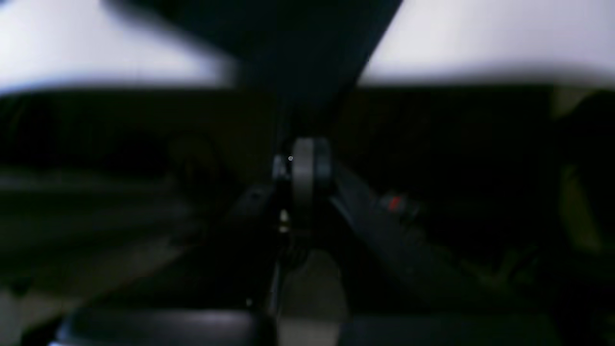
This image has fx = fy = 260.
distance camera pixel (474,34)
Somewhere near 137 mm.
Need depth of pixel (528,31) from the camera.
Looks like 134 mm.
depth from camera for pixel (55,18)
It's about 162 mm away.
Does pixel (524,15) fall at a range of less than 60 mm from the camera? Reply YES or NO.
NO
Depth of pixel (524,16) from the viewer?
Around 134 mm.
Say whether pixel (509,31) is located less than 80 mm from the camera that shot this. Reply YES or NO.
NO
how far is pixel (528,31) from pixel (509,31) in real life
About 9 mm apart.
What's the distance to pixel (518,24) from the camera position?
It's 134 mm away.
